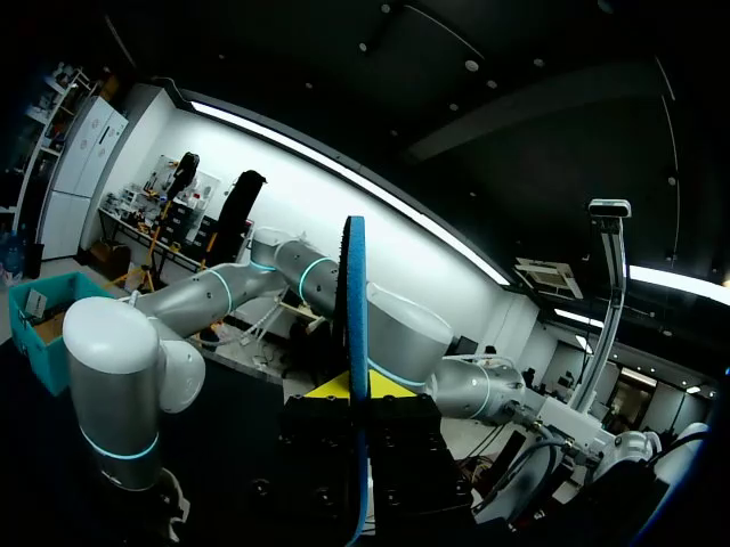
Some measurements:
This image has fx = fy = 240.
In this picture, how far from the camera is the insole at 356,331?
Options: 0.09 metres | 0.16 metres
-> 0.09 metres
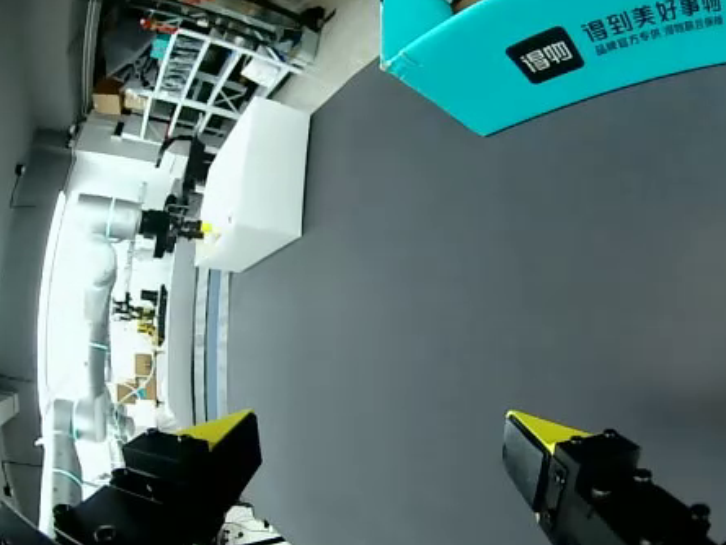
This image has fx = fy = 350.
In this picture, how far from the camera is the white box at 252,186?
Options: 0.61 metres | 0.28 metres
-> 0.61 metres
